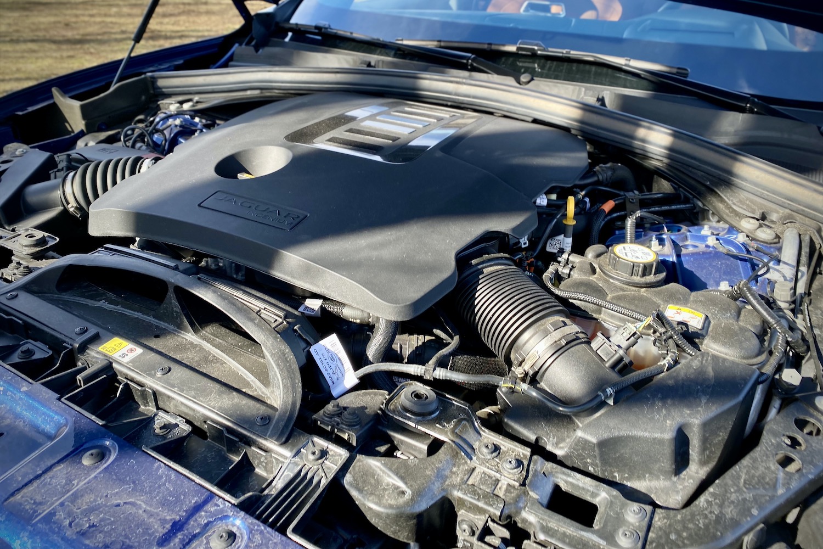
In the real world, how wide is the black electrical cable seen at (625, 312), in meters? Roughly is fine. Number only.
0.01
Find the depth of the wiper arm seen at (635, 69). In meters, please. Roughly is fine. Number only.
1.52
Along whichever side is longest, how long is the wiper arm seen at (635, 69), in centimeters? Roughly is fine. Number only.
68
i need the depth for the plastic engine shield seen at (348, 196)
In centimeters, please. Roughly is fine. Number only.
118
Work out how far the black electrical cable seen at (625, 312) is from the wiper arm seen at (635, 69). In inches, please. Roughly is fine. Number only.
22
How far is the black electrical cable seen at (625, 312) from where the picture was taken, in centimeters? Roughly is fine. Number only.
115
